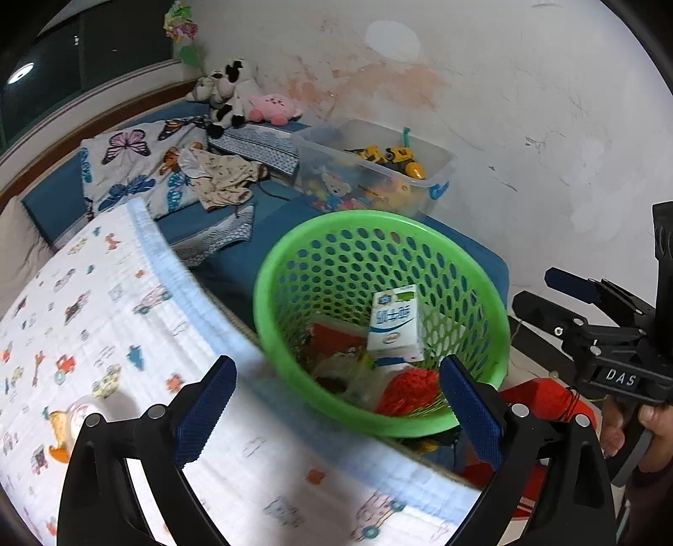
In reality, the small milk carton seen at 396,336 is 68 mm wide.
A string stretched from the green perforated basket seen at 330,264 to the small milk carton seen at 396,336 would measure 132 mm.
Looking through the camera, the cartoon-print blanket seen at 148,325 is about 209 mm away.
